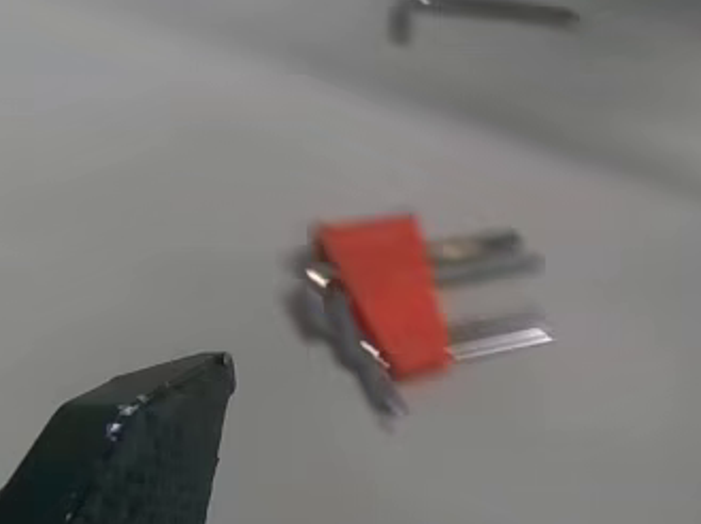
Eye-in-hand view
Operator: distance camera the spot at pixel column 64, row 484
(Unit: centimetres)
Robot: 6.8 cm
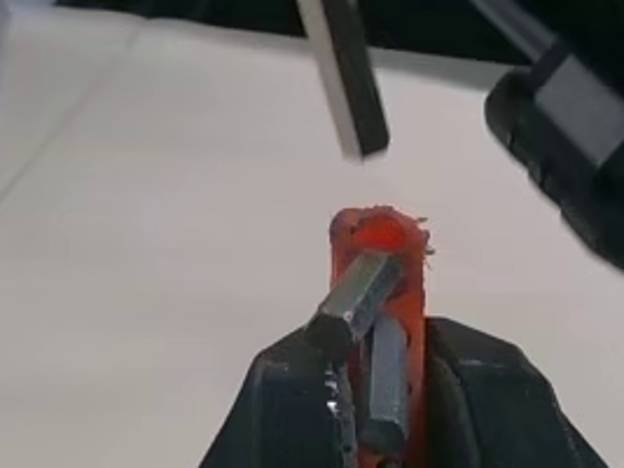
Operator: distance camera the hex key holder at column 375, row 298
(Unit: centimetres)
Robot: 8.8 cm
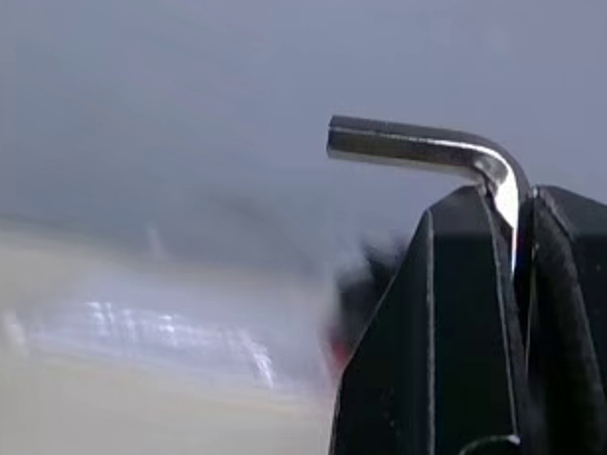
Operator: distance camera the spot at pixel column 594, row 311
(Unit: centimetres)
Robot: 6.6 cm
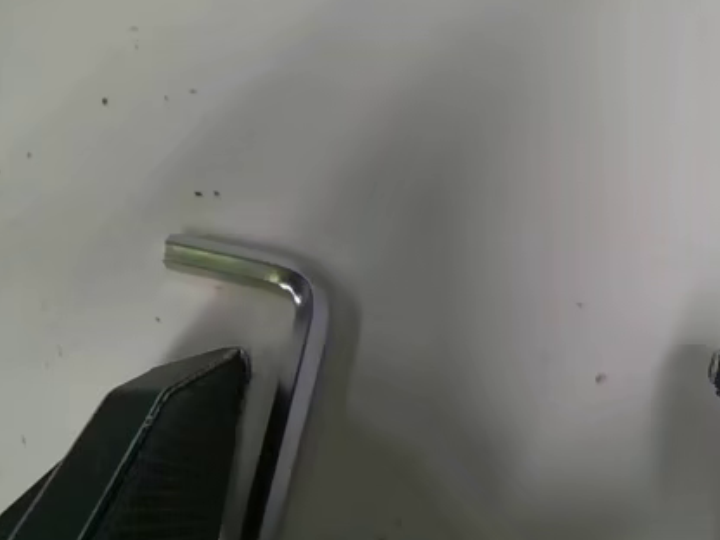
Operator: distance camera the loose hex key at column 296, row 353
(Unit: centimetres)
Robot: 10.6 cm
